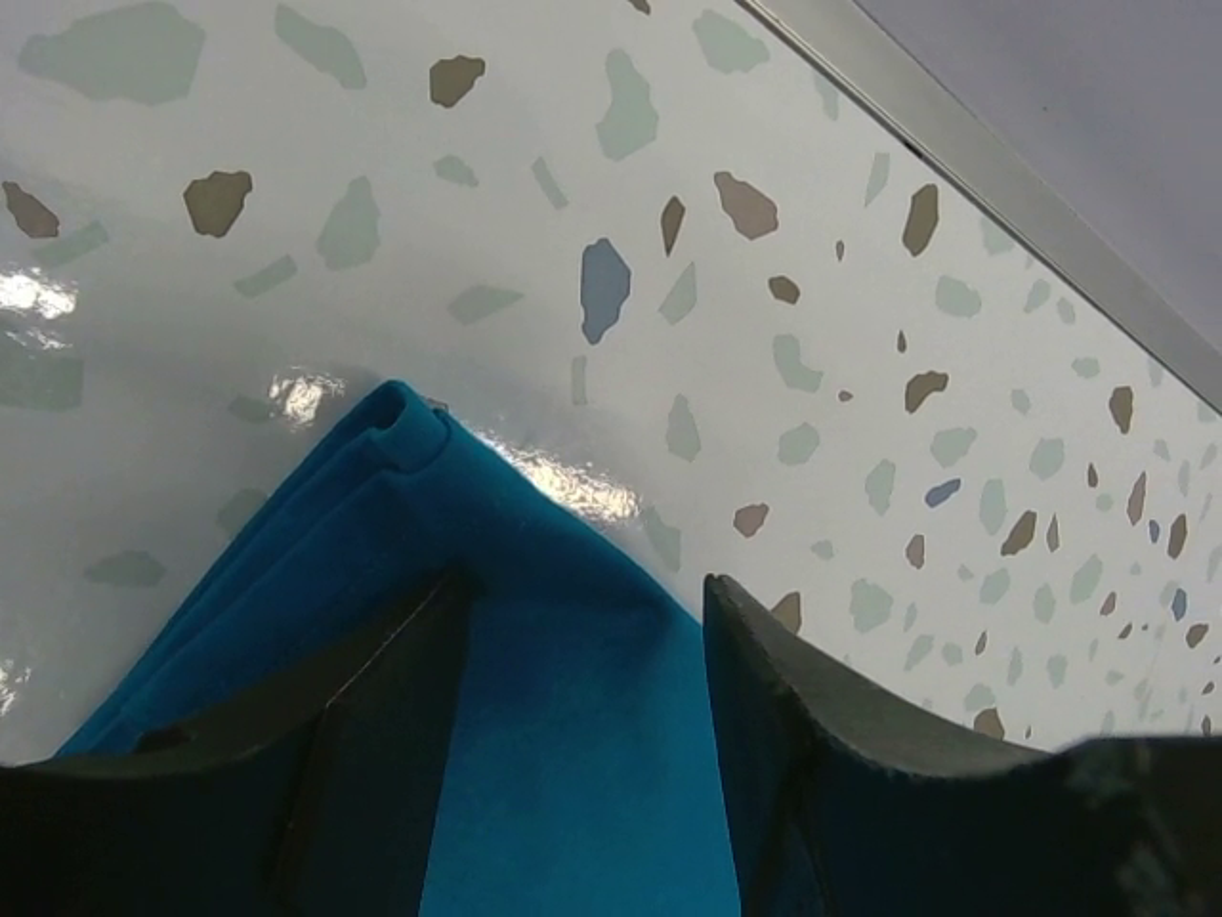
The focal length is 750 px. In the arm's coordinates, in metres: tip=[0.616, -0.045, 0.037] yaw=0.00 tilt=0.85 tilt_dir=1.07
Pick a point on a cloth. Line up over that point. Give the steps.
Cloth: pixel (583, 810)
Where the gripper would land: (557, 573)
Offset right in the image: about 0.008 m
Offset up in the image: about -0.059 m
Image right, in the arm's axes = (cos(yaw), sin(yaw)) = (cos(0.00), sin(0.00)) = (1.000, 0.000)
Image up, in the arm's axes = (-sin(yaw), cos(yaw)) = (0.000, 1.000)
Move = offset right * image right + offset up * image up = 0.008 * (1.000, 0.000) + (-0.059) * (0.000, 1.000) = (0.008, -0.059) m
Target = tip + move = (0.616, -0.045) + (0.008, -0.059) = (0.624, -0.104) m
Length of the move = sqrt(0.008^2 + (-0.059)^2) = 0.060 m
Lined up to begin with (within 0.02 m)? 0.060 >= 0.02, so no
